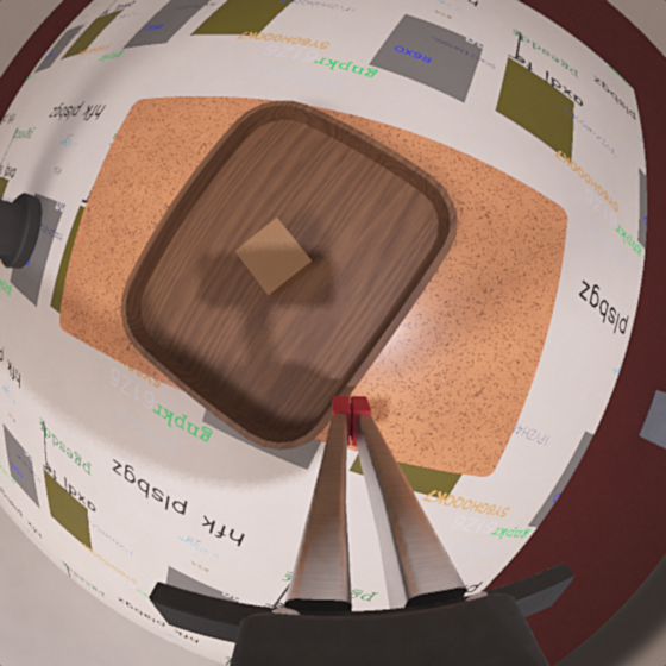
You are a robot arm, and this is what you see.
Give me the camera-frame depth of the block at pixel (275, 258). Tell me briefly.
Roughly 166 mm.

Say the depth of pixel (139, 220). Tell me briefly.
191 mm or so.

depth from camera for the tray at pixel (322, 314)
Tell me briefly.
About 191 mm from the camera.

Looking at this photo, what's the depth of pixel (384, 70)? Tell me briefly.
Approximately 177 mm.

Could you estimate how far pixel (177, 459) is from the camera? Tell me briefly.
Looks like 206 mm.

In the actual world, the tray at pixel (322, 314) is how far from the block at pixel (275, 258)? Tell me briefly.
Close to 49 mm.

